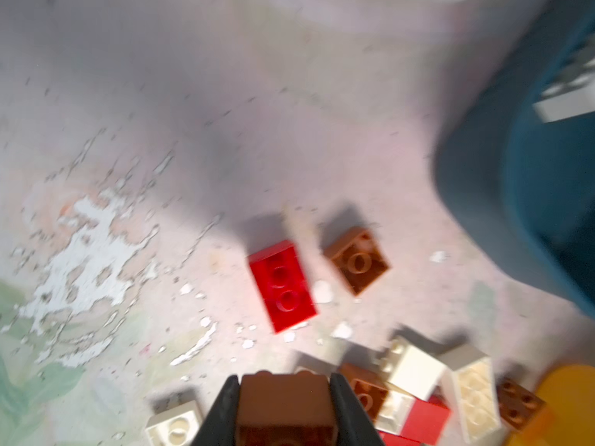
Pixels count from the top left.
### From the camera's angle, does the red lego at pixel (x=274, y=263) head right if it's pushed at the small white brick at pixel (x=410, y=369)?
Yes.

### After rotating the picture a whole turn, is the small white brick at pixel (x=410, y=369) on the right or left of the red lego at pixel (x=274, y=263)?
Right.

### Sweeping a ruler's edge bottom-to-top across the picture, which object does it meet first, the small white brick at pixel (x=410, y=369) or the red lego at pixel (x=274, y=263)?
The small white brick.

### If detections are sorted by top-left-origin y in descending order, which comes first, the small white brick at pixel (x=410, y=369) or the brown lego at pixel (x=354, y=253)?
The small white brick.

